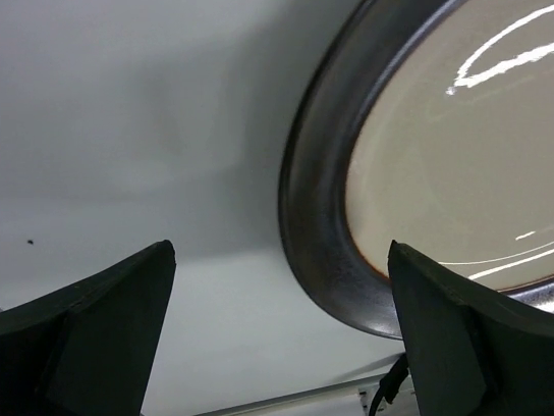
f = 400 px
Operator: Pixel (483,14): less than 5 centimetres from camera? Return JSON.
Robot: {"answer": false}
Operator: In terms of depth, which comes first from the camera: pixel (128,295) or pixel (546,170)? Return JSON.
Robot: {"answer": "pixel (128,295)"}
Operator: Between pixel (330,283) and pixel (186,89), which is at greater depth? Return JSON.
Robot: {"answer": "pixel (330,283)"}
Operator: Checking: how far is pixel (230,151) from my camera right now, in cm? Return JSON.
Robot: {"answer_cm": 15.3}
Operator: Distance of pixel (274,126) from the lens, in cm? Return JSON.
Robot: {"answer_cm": 14.7}
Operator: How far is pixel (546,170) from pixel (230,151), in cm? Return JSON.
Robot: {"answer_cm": 13.4}
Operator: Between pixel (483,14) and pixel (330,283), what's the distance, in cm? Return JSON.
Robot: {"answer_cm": 11.3}
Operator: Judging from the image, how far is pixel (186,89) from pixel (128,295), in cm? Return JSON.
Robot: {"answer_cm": 6.8}
